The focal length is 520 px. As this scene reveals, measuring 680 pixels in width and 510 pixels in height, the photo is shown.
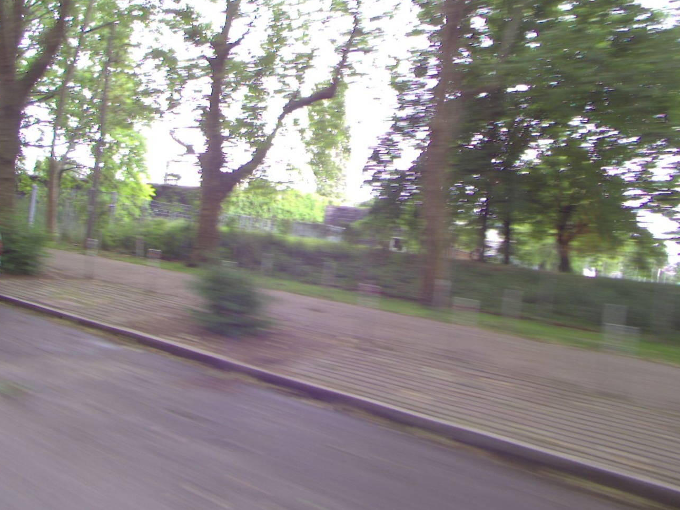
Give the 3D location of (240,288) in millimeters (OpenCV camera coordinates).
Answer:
(-1527, 499, 7837)

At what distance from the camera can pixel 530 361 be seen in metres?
8.91

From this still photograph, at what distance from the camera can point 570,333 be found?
41.2 ft

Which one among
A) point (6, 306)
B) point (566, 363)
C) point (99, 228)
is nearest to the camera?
point (6, 306)

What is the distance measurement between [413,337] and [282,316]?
2540mm

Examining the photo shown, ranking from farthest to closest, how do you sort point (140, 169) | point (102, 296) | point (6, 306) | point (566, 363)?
point (140, 169) > point (102, 296) > point (566, 363) > point (6, 306)

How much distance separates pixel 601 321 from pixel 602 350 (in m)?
3.19

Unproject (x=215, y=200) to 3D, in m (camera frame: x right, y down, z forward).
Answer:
(-4.27, -1.77, 17.43)

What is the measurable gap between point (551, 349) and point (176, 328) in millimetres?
7140

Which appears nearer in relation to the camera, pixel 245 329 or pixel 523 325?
pixel 245 329

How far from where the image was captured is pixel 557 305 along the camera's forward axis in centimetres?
1540

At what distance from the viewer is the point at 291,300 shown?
12789 mm

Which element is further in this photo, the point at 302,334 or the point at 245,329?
the point at 302,334

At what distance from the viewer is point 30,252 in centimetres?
1099

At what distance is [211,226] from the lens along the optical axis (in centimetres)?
1739

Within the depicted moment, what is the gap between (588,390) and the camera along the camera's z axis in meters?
7.41

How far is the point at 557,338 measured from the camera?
38.6 feet

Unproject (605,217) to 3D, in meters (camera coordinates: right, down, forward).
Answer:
(9.63, -1.32, 19.80)

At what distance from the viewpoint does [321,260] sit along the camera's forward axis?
19782mm

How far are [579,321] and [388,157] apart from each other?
1212 centimetres

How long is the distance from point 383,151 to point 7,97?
15845 mm

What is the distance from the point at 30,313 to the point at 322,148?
17254mm
